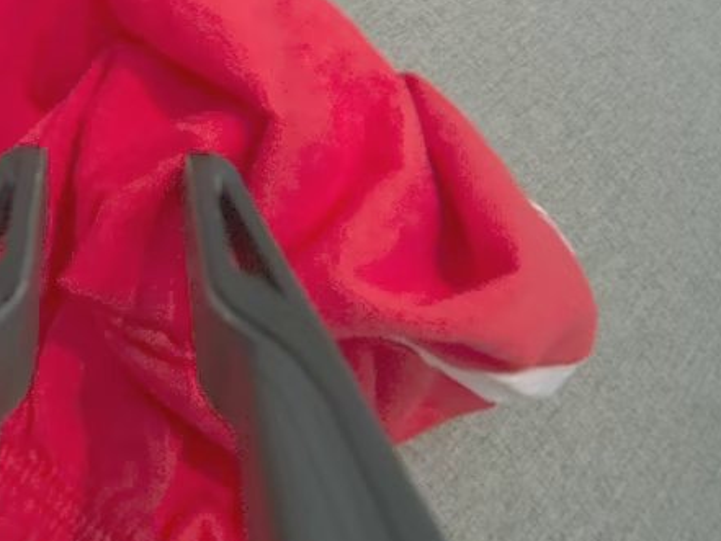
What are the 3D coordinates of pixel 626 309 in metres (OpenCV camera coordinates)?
(0.074, 0.010, 0.272)

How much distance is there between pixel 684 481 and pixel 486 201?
165 millimetres

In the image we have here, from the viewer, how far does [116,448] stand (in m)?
0.12

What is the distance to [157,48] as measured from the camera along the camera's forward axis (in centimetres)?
10.9

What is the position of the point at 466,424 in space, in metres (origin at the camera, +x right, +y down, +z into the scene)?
(0.024, 0.037, 0.220)

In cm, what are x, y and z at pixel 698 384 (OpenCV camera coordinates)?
(9.4, 3.1, 28.1)

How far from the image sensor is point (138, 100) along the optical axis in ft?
0.36

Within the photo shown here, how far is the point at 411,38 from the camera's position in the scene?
0.26 m

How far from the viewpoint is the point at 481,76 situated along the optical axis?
0.28 metres

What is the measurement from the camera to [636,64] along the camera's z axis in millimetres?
330

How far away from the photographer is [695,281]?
0.30 metres

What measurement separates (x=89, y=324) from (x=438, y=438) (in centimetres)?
11.6

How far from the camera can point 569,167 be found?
28.3 centimetres

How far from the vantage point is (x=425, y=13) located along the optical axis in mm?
273
